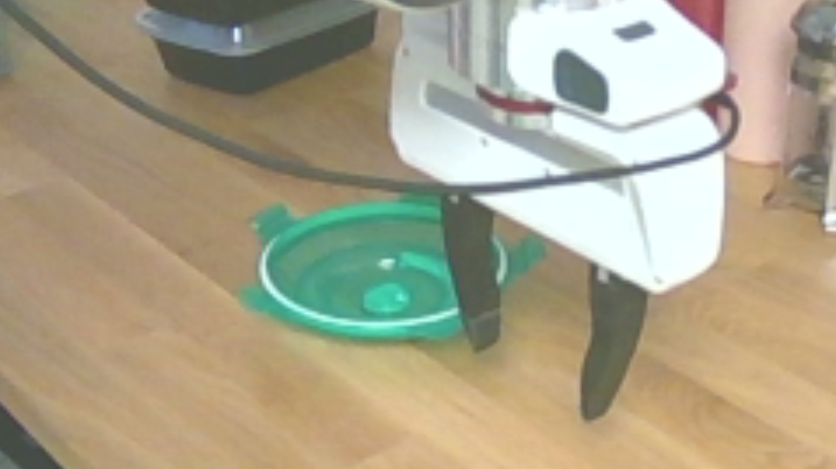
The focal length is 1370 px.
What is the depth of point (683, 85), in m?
0.57
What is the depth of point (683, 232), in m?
0.59
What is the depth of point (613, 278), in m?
0.64
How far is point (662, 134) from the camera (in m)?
0.58
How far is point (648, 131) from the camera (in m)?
0.57
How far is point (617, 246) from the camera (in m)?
0.61
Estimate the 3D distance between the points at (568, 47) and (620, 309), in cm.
13.7
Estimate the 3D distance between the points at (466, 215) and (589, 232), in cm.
10.3
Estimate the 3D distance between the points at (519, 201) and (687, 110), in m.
0.10
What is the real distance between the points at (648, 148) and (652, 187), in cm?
1.6
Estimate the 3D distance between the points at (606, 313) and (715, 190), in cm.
8.7
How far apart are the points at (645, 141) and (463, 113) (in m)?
0.13
